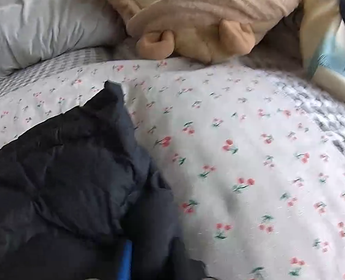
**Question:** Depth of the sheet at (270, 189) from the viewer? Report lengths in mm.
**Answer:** Roughly 154 millimeters.

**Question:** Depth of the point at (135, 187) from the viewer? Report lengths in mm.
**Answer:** Roughly 140 millimeters.

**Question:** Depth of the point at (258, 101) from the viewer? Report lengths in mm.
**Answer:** Roughly 249 millimeters.

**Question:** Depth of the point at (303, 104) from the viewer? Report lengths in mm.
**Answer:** Roughly 258 millimeters.

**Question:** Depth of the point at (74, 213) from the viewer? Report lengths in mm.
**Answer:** Roughly 124 millimeters.

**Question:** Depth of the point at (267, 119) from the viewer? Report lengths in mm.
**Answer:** Roughly 222 millimeters.

